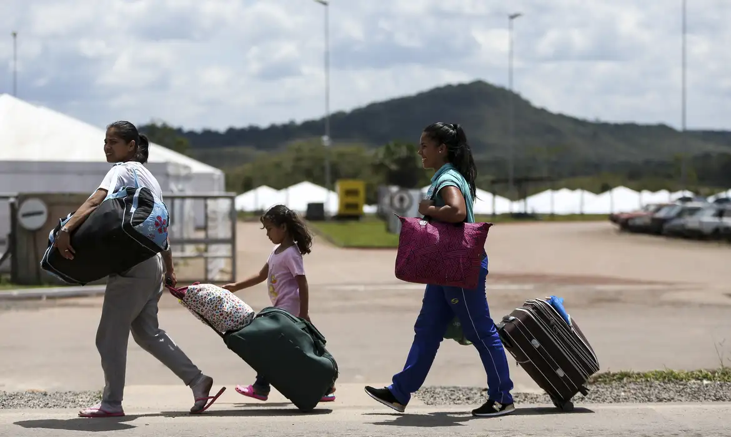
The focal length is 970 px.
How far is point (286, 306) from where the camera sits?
658cm

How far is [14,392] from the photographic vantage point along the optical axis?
7195 millimetres

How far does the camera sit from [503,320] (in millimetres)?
6281

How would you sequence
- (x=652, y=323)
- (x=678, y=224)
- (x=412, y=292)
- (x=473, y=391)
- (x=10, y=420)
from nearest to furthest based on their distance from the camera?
1. (x=10, y=420)
2. (x=473, y=391)
3. (x=652, y=323)
4. (x=412, y=292)
5. (x=678, y=224)

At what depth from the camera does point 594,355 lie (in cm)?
633

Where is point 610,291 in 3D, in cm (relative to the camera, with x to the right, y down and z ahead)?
(412, 124, 1625)

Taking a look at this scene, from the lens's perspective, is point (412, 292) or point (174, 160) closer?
point (412, 292)

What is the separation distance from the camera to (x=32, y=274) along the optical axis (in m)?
16.2

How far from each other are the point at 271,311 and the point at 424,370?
3.38ft

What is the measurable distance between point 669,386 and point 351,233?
3271 cm

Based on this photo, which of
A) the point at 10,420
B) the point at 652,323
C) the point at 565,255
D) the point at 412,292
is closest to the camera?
the point at 10,420

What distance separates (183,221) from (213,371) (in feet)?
32.0

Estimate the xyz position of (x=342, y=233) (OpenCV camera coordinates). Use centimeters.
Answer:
(-93, 62, 3938)

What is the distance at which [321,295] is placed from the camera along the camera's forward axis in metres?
15.6

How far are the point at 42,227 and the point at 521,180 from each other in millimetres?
59516

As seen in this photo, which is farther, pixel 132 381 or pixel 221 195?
pixel 221 195

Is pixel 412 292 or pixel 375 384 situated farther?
pixel 412 292

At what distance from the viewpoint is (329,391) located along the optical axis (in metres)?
6.85

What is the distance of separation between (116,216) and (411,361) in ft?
6.53

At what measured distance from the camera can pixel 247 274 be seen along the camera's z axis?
66.0 ft

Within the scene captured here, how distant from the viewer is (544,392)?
24.4ft

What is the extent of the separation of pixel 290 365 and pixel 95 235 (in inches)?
56.0

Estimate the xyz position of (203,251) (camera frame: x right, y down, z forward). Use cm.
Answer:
(-305, 63, 1817)
